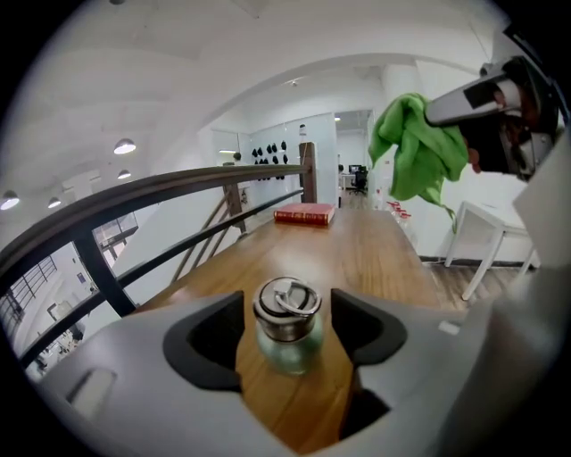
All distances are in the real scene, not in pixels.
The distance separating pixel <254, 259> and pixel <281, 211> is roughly 324 mm.
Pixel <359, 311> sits 56 mm from the camera.
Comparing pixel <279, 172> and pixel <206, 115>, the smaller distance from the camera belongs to pixel <279, 172>.
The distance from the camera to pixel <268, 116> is 2960 mm.
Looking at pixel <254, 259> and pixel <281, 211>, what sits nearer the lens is pixel <254, 259>.
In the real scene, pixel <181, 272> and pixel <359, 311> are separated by 1996 mm, point to point.
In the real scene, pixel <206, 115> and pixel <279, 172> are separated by 2169 mm, point to point.
